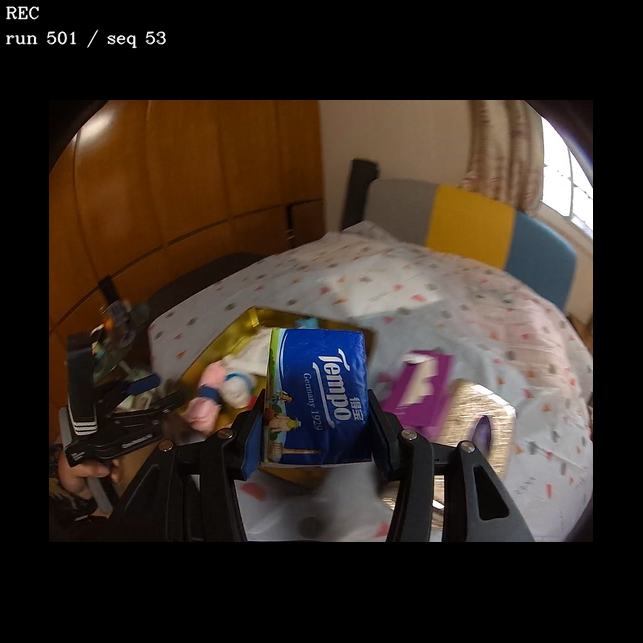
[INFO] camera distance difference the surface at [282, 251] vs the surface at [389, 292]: 30 inches
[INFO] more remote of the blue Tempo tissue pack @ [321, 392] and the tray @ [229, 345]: the tray
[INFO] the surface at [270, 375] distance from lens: 4 inches
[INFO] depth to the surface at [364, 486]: 8 inches
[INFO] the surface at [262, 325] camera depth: 18 inches
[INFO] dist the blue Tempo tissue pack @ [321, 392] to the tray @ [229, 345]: 14 inches
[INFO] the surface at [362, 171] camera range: 35 inches
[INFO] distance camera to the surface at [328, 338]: 4 inches
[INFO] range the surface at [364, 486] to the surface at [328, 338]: 9 inches
